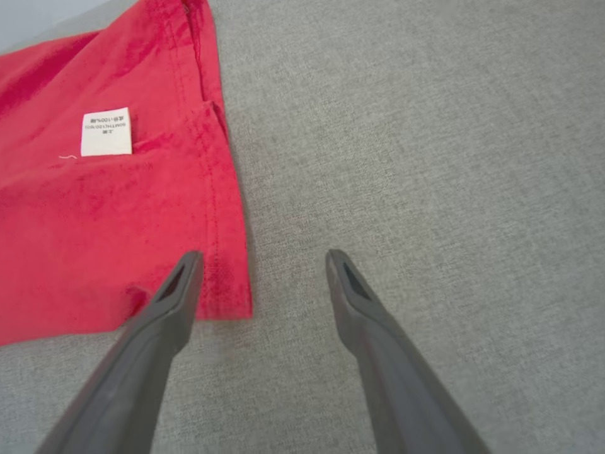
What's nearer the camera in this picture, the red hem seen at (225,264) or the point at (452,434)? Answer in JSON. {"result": "point at (452,434)"}
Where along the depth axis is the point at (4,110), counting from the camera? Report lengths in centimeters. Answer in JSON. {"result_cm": 19}
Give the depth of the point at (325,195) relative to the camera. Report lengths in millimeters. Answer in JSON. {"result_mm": 148}
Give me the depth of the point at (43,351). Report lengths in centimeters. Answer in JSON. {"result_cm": 14}
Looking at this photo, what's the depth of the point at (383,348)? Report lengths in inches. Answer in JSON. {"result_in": 3}
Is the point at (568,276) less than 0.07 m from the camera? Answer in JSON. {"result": false}
